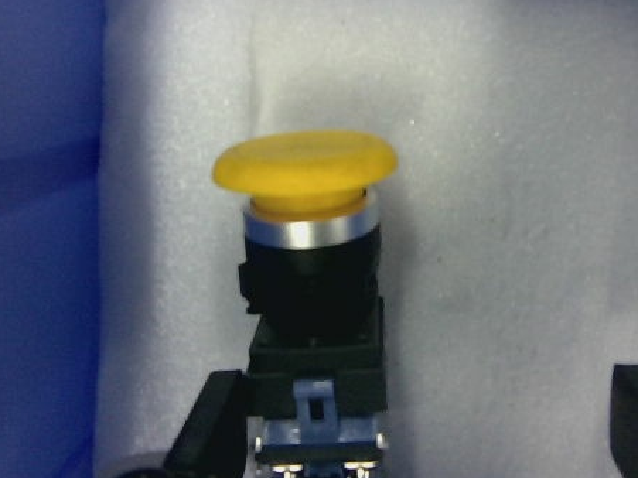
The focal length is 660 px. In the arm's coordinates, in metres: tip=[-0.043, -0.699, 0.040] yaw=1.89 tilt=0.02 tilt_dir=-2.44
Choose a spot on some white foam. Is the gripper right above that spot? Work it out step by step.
White foam: pixel (555, 168)
Where the gripper would land: (421, 370)
Error right in the picture: about 0.034 m
Error up in the picture: about 0.053 m
Picture right, in the arm's axes = (cos(yaw), sin(yaw)) = (cos(1.89), sin(1.89)) = (-0.314, 0.949)
Picture up, in the arm's axes = (-sin(yaw), cos(yaw)) = (-0.949, -0.314)
Move = error right * picture right + error up * picture up = 0.034 * (-0.314, 0.949) + 0.053 * (-0.949, -0.314) = (-0.061, 0.016) m
Goal = tip + move = (-0.043, -0.699) + (-0.061, 0.016) = (-0.104, -0.683) m
Distance to move = sqrt((-0.061)^2 + 0.016^2) = 0.063 m
Lined up (within 0.02 m)? 0.063 >= 0.02, so no
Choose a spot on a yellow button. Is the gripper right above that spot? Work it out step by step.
Yellow button: pixel (306, 236)
Where the gripper would land: (421, 370)
Error right in the picture: about -0.024 m
Error up in the picture: about 0.044 m
Picture right, in the arm's axes = (cos(yaw), sin(yaw)) = (cos(1.89), sin(1.89)) = (-0.314, 0.949)
Picture up, in the arm's axes = (-sin(yaw), cos(yaw)) = (-0.949, -0.314)
Move = error right * picture right + error up * picture up = -0.024 * (-0.314, 0.949) + 0.044 * (-0.949, -0.314) = (-0.034, -0.037) m
Goal = tip + move = (-0.043, -0.699) + (-0.034, -0.037) = (-0.077, -0.736) m
Distance to move = sqrt((-0.034)^2 + (-0.037)^2) = 0.050 m
Lined up (within 0.02 m)? 0.050 >= 0.02, so no
